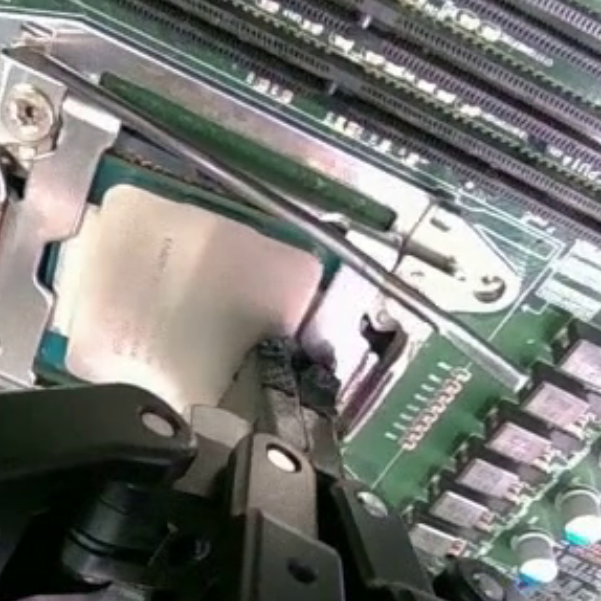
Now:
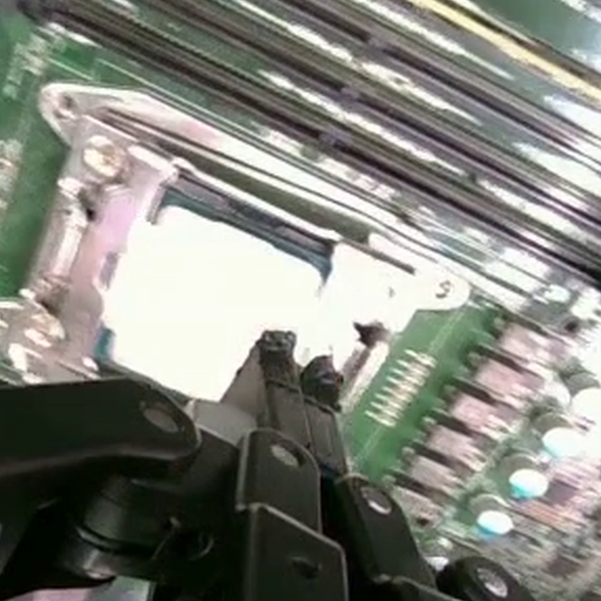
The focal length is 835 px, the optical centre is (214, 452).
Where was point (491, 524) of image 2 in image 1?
[540, 572]
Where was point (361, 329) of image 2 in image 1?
[377, 336]
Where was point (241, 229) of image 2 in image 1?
[218, 211]
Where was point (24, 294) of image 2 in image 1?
out of view
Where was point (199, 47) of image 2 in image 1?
out of view
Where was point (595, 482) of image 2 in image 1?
out of view
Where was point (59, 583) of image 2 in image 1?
on the gripper
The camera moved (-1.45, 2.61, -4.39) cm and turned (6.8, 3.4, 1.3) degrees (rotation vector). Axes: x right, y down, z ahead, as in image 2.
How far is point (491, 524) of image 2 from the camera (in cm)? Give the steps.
Same point in image 1: (540, 572)
Lens distortion: small
Without the rotation = (540, 572) rotated by (-6.8, -3.4, -1.3) degrees = (495, 665)
Shift in y = 665 - 524 = 141 px
Pixels from centre = 665 - 452 = 213 px
Depth = (focal length * move down - pixels from centre * move ahead) / shift = (835 * 2.61 - 213 * (-4.39)) / 141 = (2179.35 - (-935.07)) / 141 = 3114.42 / 141 = 22.1 cm
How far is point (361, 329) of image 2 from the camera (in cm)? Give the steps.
Same point in image 1: (377, 336)
Lens distortion: small
Without the rotation = (377, 336) rotated by (-6.8, -3.4, -1.3) degrees = (323, 433)
Shift in y = 433 - 329 = 104 px
Pixels from centre = 433 - 452 = -19 px
Depth = (focal length * move down - pixels from centre * move ahead) / shift = (835 * 2.61 - (-19) * (-4.39)) / 104 = (2179.35 - 83.41) / 104 = 2095.94 / 104 = 20.2 cm
